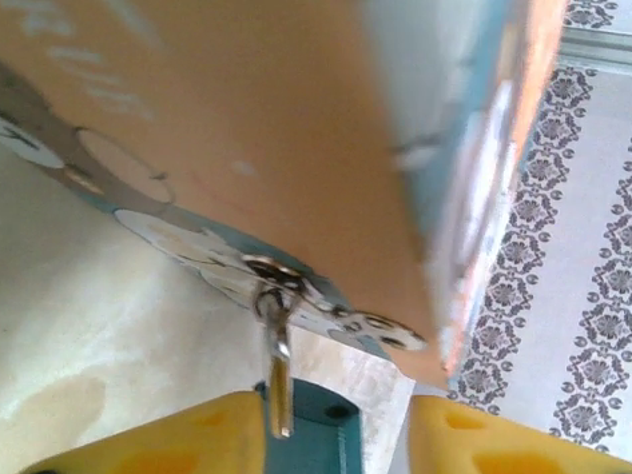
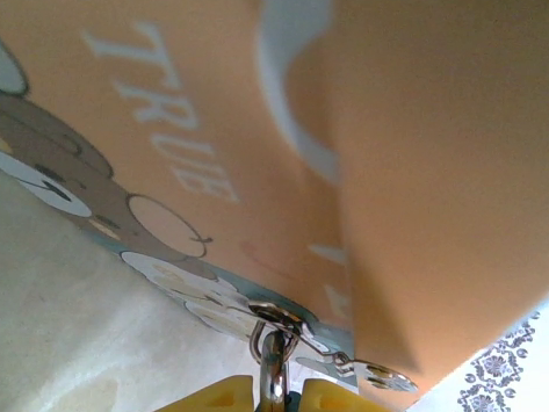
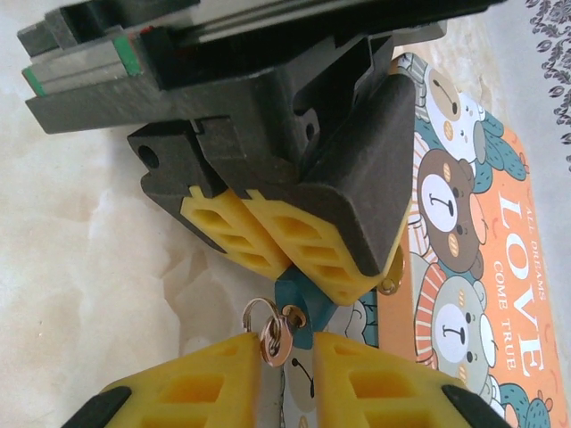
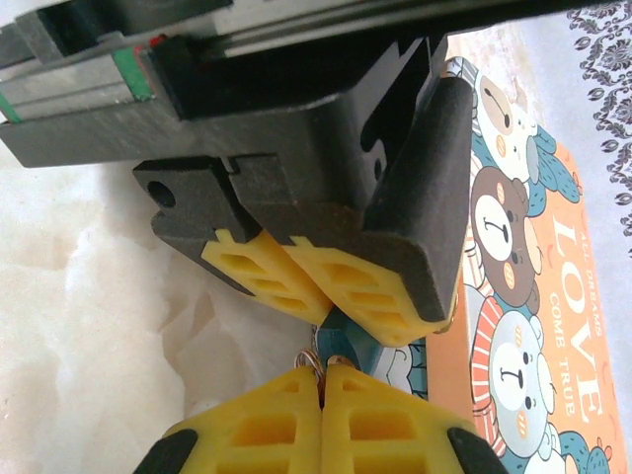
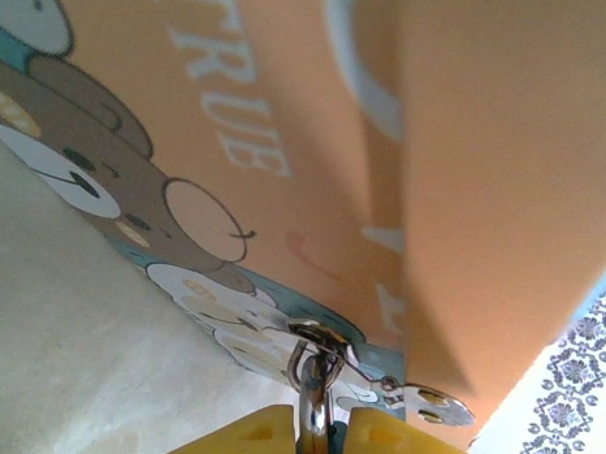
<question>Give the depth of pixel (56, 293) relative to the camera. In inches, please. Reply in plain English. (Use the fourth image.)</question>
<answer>Its depth is about 4.3 inches.</answer>
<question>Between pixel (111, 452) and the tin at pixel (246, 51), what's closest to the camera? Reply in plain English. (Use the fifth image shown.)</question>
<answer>Going with the tin at pixel (246, 51).</answer>
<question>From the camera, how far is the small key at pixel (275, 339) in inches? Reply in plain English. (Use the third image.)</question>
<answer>It's roughly 3.7 inches from the lens.</answer>
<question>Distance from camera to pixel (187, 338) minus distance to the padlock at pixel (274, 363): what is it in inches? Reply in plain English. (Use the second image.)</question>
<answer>It's 2.8 inches deeper.</answer>
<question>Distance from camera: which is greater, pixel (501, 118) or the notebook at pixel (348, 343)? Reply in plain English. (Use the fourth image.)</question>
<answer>Farther: pixel (501, 118)</answer>
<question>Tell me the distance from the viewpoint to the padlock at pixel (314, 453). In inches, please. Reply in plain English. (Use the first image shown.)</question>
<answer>Around 3.9 inches.</answer>
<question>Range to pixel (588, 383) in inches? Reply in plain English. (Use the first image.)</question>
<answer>Its depth is about 25.4 inches.</answer>
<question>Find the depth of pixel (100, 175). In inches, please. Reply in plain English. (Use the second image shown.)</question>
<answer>Somewhere near 2.8 inches.</answer>
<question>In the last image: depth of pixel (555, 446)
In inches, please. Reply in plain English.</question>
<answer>About 25.0 inches from the camera.</answer>
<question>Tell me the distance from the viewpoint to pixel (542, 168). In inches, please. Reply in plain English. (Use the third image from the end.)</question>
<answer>Maybe 17.2 inches.</answer>
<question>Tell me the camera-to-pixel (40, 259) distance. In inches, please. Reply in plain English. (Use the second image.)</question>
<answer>3.3 inches from the camera.</answer>
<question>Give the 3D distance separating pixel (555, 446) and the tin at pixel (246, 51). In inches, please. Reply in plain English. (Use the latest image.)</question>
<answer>roughly 29.1 inches</answer>
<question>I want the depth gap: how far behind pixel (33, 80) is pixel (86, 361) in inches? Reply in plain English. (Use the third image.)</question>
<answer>1.6 inches.</answer>
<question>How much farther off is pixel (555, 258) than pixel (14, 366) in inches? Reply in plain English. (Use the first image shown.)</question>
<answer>Looks like 22.9 inches.</answer>
